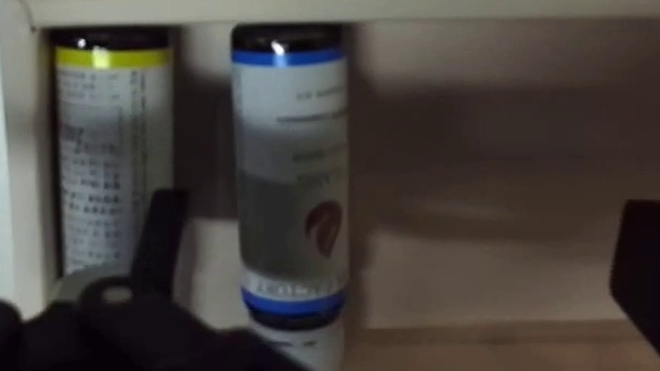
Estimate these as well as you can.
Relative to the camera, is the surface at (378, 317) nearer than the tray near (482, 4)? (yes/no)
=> no
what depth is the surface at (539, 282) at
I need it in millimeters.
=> Around 203 millimeters.
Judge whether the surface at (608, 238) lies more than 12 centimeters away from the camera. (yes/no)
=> yes
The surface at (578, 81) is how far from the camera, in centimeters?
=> Roughly 18.8 centimeters from the viewpoint.
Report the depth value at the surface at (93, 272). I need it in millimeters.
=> The depth is 158 millimeters.
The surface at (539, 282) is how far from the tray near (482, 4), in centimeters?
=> Close to 7.7 centimeters.
